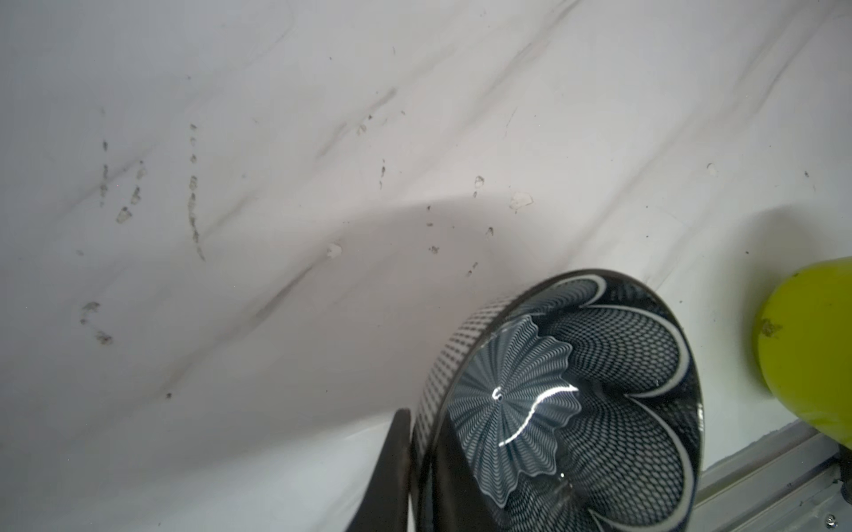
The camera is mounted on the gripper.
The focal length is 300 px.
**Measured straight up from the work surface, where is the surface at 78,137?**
0.0 inches.

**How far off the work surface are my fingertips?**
1.6 inches.

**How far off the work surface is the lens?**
5.1 inches.

